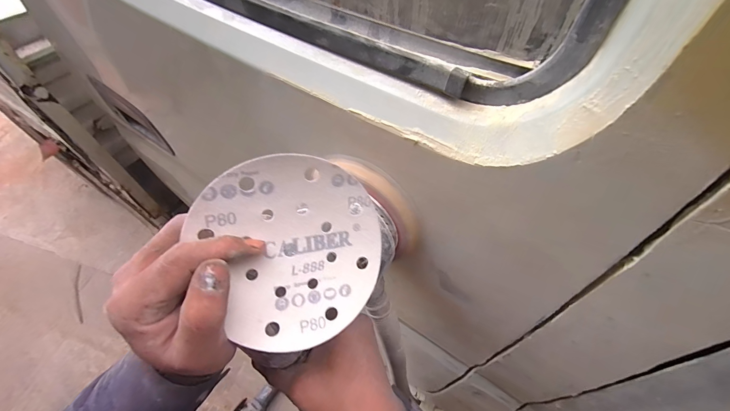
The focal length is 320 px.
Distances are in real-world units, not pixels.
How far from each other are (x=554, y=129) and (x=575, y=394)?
1.100 ft

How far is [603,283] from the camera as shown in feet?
0.786

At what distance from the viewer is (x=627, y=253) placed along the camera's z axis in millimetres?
214

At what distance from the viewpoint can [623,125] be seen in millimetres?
170

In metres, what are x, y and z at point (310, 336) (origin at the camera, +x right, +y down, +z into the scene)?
(-0.041, 0.099, 0.239)

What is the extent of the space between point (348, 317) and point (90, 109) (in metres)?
1.106

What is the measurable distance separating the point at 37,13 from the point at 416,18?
875mm

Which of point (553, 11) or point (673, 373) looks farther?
point (673, 373)

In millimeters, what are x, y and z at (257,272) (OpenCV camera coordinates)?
(-79, 49, 232)

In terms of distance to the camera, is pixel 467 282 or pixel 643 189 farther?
pixel 467 282

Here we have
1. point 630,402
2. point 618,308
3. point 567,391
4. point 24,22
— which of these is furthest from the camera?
point 24,22

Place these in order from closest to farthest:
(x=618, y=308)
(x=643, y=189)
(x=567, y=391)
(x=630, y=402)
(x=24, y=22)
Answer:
(x=643, y=189) → (x=618, y=308) → (x=630, y=402) → (x=567, y=391) → (x=24, y=22)

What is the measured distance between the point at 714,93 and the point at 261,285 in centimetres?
27.5

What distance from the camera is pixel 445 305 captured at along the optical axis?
402 mm

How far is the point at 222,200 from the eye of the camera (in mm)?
215

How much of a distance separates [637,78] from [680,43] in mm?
20

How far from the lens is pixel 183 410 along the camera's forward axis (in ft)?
0.925

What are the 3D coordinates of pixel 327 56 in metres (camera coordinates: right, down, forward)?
(-0.034, -0.132, 0.282)

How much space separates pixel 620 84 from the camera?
0.549 ft

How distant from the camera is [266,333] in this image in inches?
9.12

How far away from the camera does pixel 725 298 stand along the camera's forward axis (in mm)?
195

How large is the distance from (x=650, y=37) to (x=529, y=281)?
0.202m

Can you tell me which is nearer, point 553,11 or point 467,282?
point 553,11
